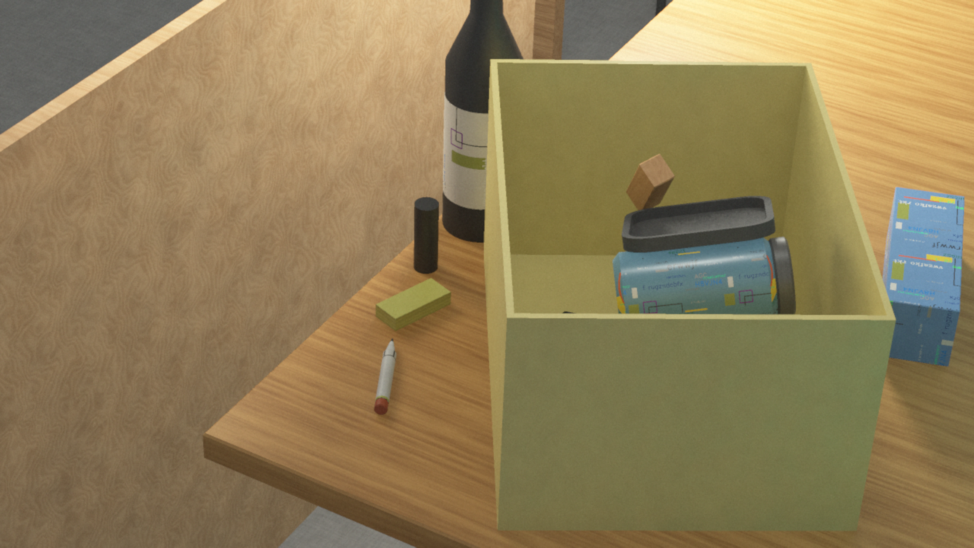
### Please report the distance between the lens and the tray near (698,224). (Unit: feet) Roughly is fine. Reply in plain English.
Around 6 feet.

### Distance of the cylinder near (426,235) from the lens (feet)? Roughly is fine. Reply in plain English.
6 feet or so.

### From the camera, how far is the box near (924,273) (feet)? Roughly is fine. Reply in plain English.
Approximately 6 feet.

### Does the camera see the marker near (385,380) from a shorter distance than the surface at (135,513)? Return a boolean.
true

